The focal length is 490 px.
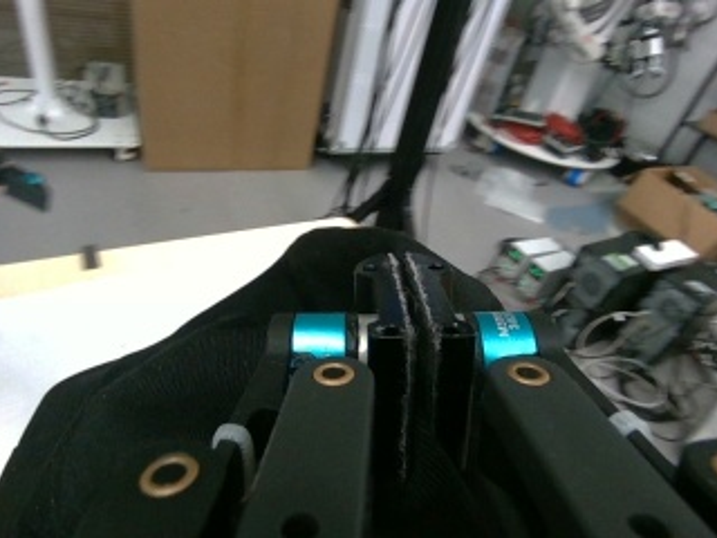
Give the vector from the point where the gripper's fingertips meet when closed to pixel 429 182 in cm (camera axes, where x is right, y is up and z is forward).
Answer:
(36.0, 45.8, 244.6)

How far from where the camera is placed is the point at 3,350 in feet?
1.797

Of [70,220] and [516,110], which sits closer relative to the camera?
[70,220]

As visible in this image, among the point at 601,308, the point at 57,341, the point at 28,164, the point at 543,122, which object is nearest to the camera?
the point at 57,341

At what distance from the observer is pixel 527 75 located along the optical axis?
10.176ft

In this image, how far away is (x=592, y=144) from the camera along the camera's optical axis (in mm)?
3009

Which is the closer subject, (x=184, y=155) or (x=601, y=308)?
(x=601, y=308)

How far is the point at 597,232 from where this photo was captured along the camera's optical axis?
254.9cm

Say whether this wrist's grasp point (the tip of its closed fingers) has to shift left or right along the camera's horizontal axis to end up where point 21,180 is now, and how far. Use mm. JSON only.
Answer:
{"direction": "left", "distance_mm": 302}

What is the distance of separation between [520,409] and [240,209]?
1.986m

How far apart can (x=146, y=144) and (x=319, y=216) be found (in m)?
0.771

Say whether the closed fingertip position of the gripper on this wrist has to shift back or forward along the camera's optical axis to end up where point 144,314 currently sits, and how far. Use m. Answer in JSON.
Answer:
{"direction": "forward", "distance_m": 0.520}

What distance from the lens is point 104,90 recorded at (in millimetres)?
2099

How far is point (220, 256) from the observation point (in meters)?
0.752

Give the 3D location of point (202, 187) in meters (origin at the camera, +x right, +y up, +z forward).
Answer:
(-0.654, 0.343, 2.027)

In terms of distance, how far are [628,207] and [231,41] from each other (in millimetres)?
2089

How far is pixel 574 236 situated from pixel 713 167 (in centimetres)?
119.4

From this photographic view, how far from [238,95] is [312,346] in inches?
82.60

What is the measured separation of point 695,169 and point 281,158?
2.353 m

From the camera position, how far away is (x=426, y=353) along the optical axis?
0.273 feet

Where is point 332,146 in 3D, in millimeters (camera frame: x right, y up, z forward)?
(-123, 575, 2291)

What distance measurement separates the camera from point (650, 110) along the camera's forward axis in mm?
3136

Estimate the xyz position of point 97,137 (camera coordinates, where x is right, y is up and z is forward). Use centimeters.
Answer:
(-108.1, 54.3, 198.4)

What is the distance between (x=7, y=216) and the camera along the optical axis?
1.638 metres

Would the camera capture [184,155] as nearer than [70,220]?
No

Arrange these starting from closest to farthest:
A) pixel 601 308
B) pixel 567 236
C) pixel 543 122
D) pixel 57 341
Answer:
pixel 57 341 < pixel 601 308 < pixel 567 236 < pixel 543 122

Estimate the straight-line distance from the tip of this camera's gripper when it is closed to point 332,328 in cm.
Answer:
2.8
